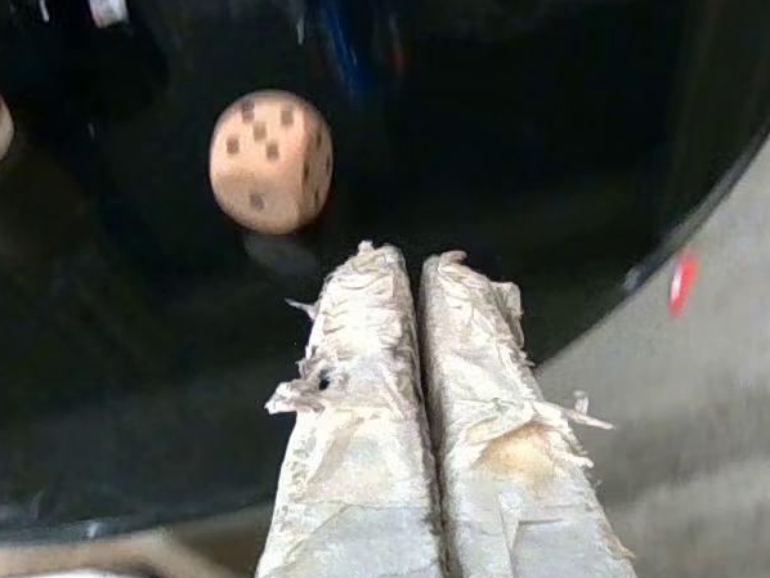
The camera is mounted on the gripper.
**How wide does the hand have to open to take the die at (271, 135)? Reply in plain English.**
The die at (271, 135) is approximately 62 mm in width.

